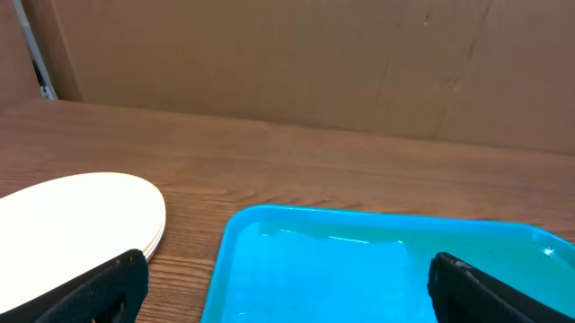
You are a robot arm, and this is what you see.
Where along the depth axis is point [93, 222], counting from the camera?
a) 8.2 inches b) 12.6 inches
b) 12.6 inches
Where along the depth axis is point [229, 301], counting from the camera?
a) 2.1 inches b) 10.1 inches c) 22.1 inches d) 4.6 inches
b) 10.1 inches
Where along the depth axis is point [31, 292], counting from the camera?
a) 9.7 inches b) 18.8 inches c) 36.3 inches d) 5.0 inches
a) 9.7 inches
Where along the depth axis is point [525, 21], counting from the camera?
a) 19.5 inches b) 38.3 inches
a) 19.5 inches
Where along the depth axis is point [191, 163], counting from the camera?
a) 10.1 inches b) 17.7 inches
b) 17.7 inches
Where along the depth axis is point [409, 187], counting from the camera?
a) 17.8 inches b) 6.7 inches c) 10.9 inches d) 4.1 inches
a) 17.8 inches
